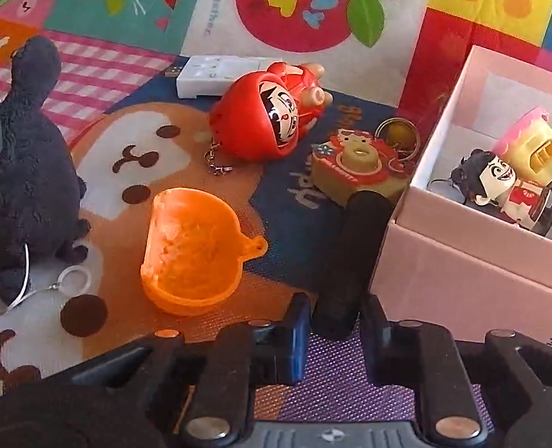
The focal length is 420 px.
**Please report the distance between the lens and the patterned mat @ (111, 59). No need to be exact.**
0.36 m

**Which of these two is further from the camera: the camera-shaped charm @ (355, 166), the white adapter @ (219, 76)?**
the white adapter

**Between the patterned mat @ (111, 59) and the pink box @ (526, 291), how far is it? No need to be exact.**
0.38 m

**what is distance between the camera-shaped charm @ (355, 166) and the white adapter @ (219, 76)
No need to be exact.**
0.14 m

